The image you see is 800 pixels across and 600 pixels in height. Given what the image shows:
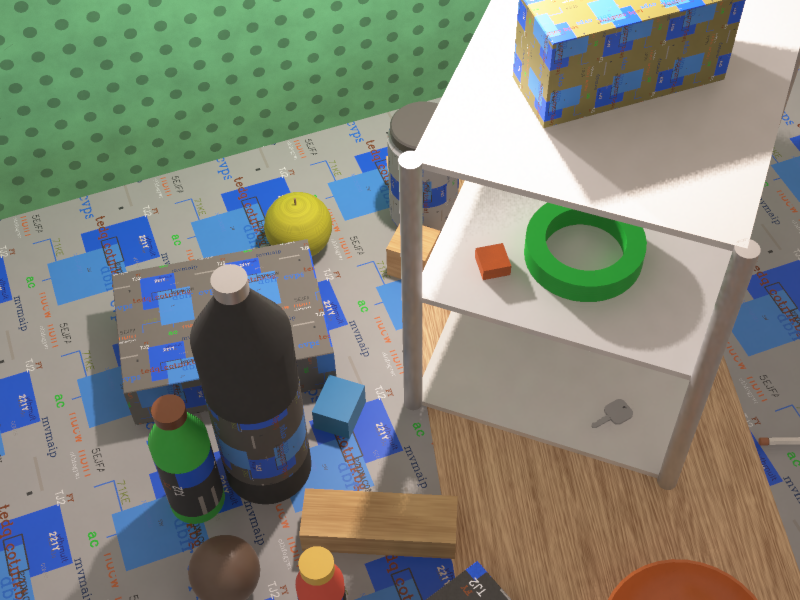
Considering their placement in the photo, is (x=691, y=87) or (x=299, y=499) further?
(x=299, y=499)

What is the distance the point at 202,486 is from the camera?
112.4 centimetres

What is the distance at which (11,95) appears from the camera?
1.39 m

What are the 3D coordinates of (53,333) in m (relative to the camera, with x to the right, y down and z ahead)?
(-0.385, 0.037, 1.316)

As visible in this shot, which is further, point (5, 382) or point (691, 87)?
point (5, 382)

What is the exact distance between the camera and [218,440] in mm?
1121

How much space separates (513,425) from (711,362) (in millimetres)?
277

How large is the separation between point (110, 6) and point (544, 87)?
617mm

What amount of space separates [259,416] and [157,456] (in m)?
0.11

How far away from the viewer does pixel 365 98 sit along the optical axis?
5.252 ft

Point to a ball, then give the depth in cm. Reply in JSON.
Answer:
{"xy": [224, 569], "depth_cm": 107.6}

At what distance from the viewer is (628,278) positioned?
1.09 meters

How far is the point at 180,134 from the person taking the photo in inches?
60.21

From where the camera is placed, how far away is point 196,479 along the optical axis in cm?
110.9

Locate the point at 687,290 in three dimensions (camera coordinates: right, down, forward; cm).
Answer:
(26.7, -0.9, 110.2)

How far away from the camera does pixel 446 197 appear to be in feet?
4.41

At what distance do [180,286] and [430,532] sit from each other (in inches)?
15.09

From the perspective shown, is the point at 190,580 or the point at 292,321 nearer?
the point at 190,580

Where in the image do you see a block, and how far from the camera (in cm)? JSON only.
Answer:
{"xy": [379, 523], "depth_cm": 113.3}
